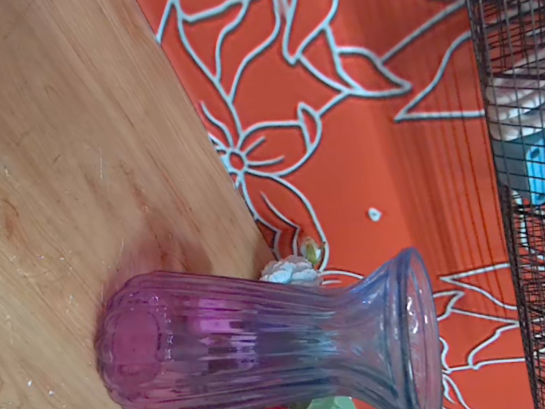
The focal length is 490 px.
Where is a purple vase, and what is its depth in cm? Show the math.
Location: (206, 344)
Edges: (100, 370), (438, 341)
Size in pixels = sqrt((438 - 100)^2 + (370 - 341)^2) = 339 px
True size ≈ 22.9 cm
Depth = focal length * true size / size in pixels = 490 * 22.9 / 339 = 33.1 cm
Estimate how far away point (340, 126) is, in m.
0.523
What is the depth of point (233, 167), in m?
0.597
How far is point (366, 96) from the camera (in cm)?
49.3
